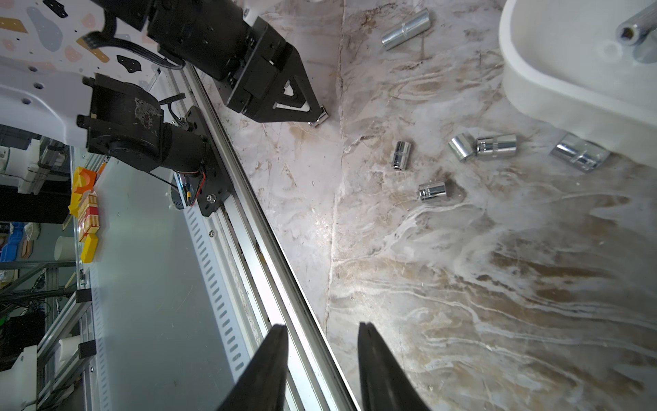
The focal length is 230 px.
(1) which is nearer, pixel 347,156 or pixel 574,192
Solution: pixel 574,192
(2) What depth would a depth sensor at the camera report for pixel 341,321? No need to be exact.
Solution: 9 inches
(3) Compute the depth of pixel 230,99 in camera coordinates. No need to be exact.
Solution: 7 inches
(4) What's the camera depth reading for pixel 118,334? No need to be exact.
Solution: 18 inches
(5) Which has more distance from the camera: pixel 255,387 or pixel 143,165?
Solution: pixel 143,165
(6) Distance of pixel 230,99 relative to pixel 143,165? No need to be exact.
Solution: 9 inches
